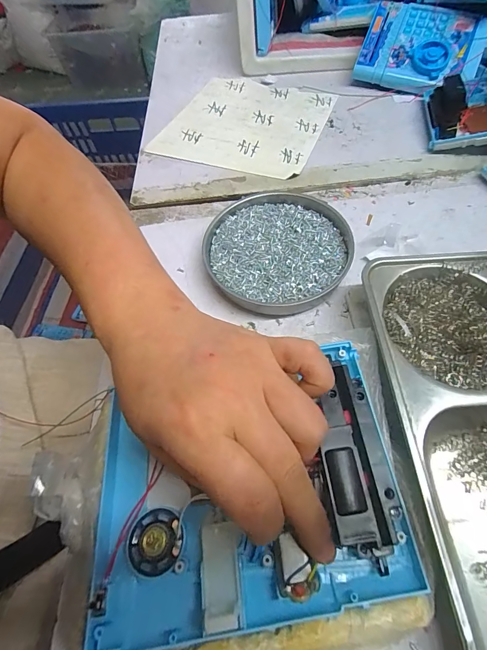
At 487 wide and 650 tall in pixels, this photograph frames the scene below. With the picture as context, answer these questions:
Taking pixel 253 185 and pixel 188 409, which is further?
pixel 253 185

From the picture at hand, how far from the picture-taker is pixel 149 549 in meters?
0.206

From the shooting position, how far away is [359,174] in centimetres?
38.1

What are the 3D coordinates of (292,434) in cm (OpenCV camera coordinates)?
(2.4, 4.8, 17.7)

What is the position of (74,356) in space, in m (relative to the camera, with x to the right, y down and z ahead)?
(-0.182, 0.027, 0.409)

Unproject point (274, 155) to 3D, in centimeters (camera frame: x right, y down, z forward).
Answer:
(4.0, -21.5, 40.9)

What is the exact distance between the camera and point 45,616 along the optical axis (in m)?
0.281

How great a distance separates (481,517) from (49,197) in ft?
1.149

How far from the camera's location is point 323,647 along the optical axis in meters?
0.185

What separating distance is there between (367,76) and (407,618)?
58.2cm

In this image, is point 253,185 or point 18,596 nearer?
point 18,596

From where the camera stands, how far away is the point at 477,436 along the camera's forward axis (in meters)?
0.240

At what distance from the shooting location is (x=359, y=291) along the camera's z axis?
30.8 centimetres

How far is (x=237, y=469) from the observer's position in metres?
0.157

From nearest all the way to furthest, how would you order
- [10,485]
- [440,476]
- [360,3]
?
[440,476] → [10,485] → [360,3]

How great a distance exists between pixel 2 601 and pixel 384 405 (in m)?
0.291

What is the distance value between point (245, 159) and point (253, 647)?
1.372ft

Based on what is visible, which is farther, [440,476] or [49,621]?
[49,621]

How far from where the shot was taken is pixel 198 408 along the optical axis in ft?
0.532

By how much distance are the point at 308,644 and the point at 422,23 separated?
0.672 meters

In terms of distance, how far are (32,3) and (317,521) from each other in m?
2.665

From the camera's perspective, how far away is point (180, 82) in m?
0.528

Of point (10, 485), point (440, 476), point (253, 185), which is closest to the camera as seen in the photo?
point (440, 476)
